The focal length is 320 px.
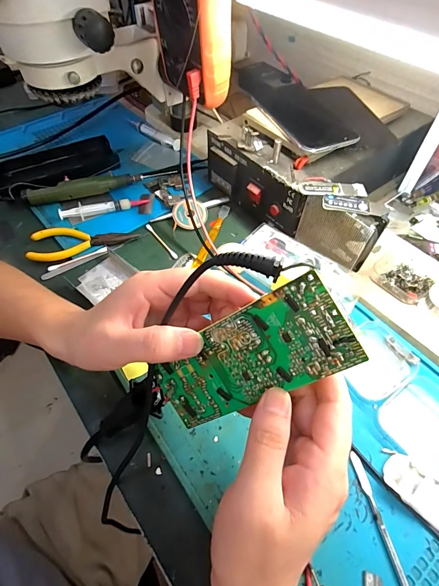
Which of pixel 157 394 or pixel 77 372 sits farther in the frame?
pixel 77 372

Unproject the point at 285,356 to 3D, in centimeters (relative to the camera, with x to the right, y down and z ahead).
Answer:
(3.8, 3.6, 18.5)

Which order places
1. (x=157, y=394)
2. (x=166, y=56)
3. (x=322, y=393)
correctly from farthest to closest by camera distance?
1. (x=166, y=56)
2. (x=157, y=394)
3. (x=322, y=393)

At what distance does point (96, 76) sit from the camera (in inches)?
15.26

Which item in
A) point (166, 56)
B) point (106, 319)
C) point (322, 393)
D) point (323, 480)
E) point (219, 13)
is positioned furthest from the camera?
point (166, 56)

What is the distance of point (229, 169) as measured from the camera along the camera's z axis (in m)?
0.406

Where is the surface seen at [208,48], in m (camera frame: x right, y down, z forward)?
(-0.010, -0.223, 0.292)

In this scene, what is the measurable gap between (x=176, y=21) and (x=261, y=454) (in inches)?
14.83

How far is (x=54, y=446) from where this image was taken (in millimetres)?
962

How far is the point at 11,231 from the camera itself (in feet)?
1.374

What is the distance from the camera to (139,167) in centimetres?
50.6

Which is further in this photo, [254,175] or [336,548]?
[254,175]

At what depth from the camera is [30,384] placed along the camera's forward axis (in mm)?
1071

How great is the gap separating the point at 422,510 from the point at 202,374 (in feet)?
0.642

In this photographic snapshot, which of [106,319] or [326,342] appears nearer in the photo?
[326,342]

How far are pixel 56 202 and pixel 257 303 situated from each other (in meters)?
0.386

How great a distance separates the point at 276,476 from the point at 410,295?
28.5 cm

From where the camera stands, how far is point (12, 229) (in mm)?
418

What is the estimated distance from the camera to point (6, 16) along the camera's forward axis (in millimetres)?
303

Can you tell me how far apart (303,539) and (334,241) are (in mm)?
276

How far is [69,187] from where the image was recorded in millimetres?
438

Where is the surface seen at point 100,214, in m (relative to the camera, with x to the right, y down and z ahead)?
(-0.161, -0.107, 0.436)
